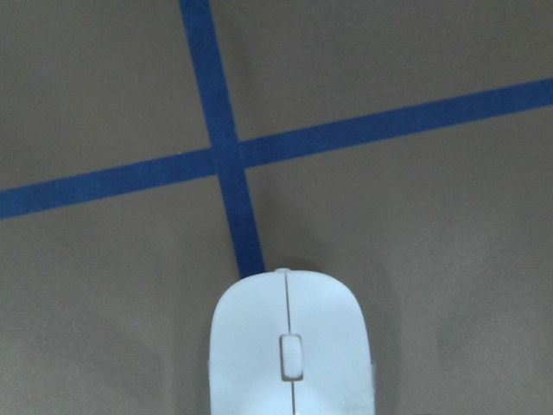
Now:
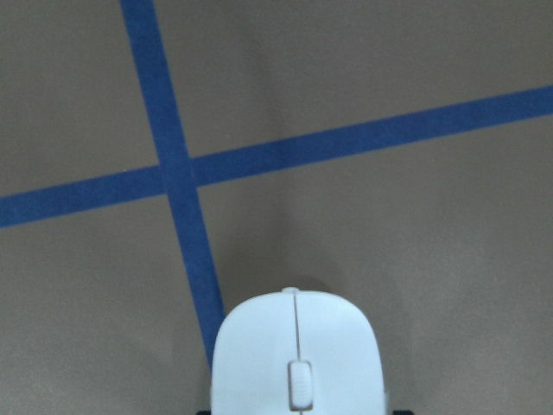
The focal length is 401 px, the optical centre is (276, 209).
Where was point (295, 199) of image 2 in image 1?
[330, 181]
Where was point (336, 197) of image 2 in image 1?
[369, 179]
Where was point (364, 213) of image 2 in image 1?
[396, 194]
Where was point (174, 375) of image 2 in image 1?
hidden
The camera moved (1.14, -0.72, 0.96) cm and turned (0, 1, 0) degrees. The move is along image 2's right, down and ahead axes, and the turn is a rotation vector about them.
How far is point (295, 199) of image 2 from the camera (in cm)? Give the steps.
Same point in image 1: (330, 181)
Lens distortion: small
With the camera's turn undone = (330, 181) rotated by (0, -1, 0) degrees = (323, 181)
Disparity in x = 323 - 295 = 28 px
Pixels from centre = 323 - 276 = 47 px
Depth = (focal length * move right - pixels from centre * move ahead) / disparity = (401 * 1.14 - 47 * 0.96) / 28 = (457.14 - 45.12) / 28 = 412.02 / 28 = 14.7 cm
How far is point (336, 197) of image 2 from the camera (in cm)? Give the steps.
Same point in image 1: (369, 179)
Lens distortion: small
With the camera's turn undone = (369, 179) rotated by (0, -1, 0) degrees = (362, 179)
Disparity in x = 362 - 336 = 26 px
Pixels from centre = 362 - 276 = 86 px
Depth = (focal length * move right - pixels from centre * move ahead) / disparity = (401 * 1.14 - 86 * 0.96) / 26 = (457.14 - 82.56) / 26 = 374.58 / 26 = 14.4 cm
